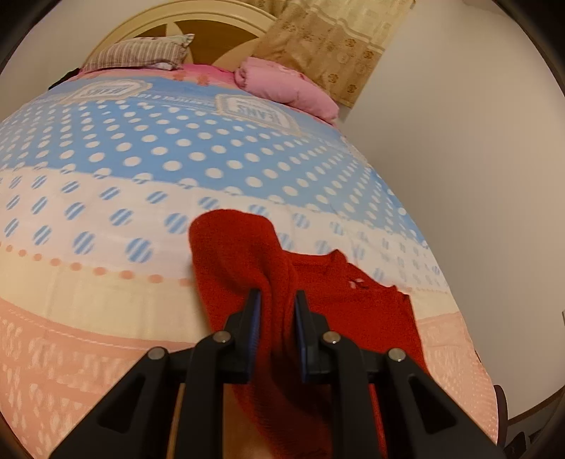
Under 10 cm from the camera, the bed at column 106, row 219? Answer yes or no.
no
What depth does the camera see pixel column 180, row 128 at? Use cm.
39.9
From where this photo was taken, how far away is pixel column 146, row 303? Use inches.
7.0
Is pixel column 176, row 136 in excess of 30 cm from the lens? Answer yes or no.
yes
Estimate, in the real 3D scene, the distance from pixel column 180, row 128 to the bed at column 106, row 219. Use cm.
29.6
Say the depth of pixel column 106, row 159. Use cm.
26.2
